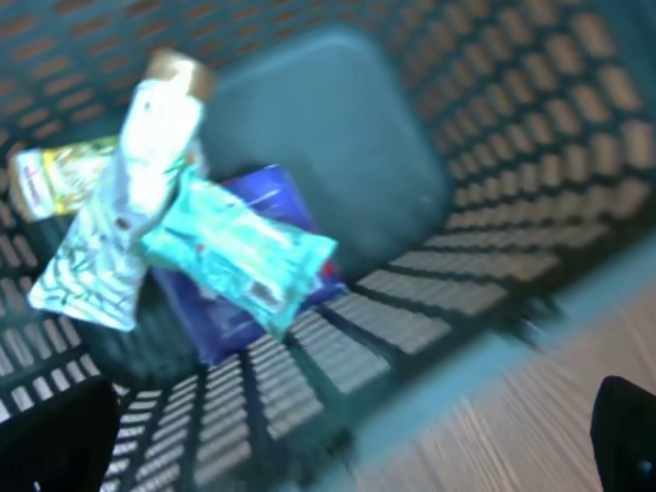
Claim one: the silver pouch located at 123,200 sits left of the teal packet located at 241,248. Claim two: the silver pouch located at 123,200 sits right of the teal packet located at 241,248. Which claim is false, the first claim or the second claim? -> the second claim
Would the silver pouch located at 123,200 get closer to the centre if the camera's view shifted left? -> yes
